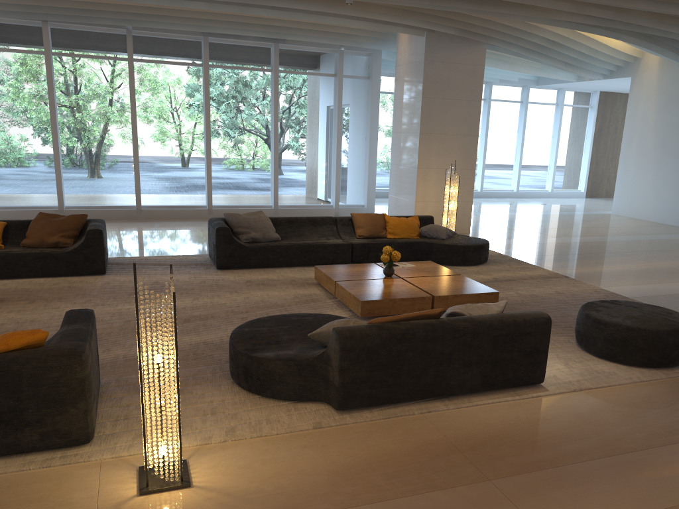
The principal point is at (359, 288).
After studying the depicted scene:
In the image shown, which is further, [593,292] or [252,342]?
[593,292]

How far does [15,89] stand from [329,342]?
386 inches

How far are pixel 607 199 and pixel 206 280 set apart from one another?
16801 millimetres

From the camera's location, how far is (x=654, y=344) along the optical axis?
4829 mm

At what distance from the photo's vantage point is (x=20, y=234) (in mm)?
7368

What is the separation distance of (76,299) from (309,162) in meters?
7.47

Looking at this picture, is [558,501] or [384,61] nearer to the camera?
[558,501]

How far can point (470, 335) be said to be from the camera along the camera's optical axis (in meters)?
4.09

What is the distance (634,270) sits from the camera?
8.81m

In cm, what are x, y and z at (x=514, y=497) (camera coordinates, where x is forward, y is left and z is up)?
(310, -82, -110)

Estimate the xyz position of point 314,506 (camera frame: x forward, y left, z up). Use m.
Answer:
(2.95, 0.23, -1.10)

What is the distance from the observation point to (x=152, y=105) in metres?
11.5

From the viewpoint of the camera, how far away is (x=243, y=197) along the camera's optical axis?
12.5 m

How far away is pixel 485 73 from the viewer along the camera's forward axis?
56.4 feet

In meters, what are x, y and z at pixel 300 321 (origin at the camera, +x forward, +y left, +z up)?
(4.76, 0.48, -0.26)

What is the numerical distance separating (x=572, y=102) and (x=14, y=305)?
59.6 feet

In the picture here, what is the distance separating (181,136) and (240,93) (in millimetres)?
1476

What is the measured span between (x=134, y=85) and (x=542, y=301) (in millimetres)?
8593

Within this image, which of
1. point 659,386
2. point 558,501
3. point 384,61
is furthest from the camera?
point 384,61

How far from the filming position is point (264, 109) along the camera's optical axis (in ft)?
40.1

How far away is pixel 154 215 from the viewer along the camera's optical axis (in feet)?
38.6

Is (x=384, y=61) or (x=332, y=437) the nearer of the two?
(x=332, y=437)

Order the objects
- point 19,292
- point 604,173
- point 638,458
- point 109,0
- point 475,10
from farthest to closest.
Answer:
point 604,173 > point 109,0 > point 475,10 > point 19,292 > point 638,458
